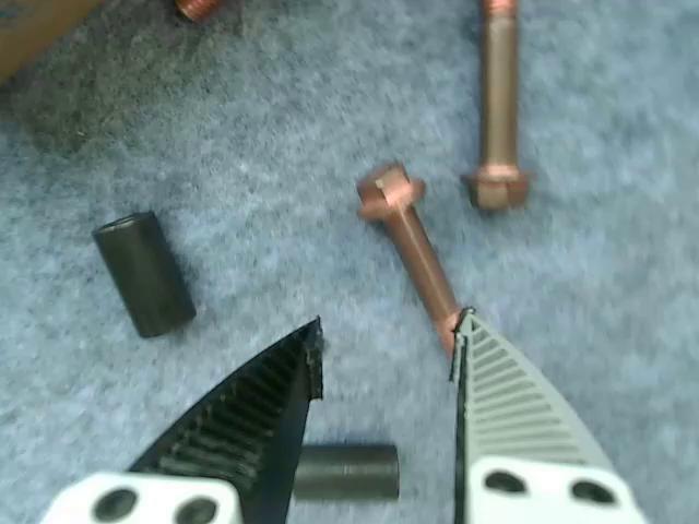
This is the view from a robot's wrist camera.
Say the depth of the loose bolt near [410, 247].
~141 millimeters
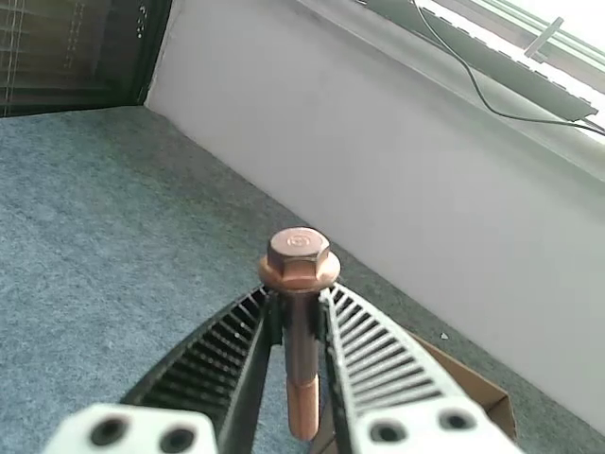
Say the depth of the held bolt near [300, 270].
~111 millimeters
